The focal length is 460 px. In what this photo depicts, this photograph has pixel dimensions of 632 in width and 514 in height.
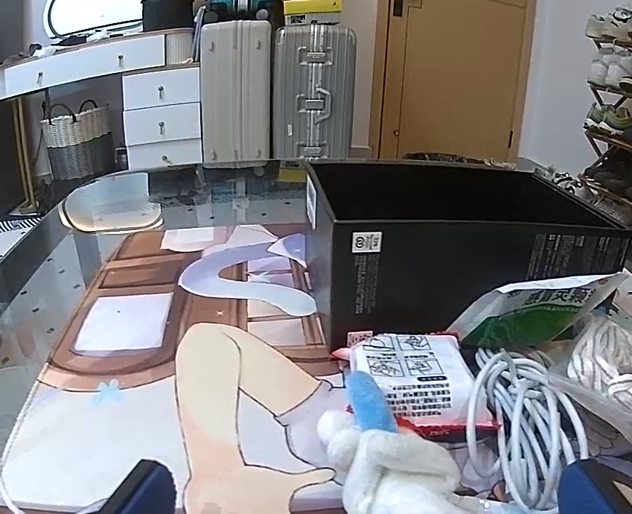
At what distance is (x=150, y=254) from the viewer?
1.147ft

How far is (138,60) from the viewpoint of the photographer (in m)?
1.726

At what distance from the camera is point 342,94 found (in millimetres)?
1888

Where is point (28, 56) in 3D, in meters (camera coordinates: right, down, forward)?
(-1.329, -0.970, 1.658)

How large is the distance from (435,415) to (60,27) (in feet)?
8.300

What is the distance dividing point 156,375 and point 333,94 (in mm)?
1831

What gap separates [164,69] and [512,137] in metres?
2.000

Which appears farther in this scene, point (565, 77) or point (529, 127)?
point (529, 127)

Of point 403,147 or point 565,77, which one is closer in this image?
point 565,77

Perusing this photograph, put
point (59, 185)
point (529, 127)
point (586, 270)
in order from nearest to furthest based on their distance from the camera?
1. point (586, 270)
2. point (59, 185)
3. point (529, 127)

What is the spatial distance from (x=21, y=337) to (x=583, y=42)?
2537 mm

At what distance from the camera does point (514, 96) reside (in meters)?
2.463

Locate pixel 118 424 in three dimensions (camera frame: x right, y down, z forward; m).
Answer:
(-0.091, 0.071, 0.183)

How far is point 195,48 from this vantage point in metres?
1.790

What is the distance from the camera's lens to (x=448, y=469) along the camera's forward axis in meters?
0.129

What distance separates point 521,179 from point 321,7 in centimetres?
183.3

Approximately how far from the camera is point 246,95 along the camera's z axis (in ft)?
6.086

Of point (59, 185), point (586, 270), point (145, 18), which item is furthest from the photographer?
point (59, 185)

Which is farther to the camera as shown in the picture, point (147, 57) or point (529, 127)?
point (529, 127)

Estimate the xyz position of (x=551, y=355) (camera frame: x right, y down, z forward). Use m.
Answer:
(0.126, 0.050, 0.219)

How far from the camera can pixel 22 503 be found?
0.137 m

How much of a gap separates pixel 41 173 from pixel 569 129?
2.757 meters

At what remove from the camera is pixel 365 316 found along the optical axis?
0.219m
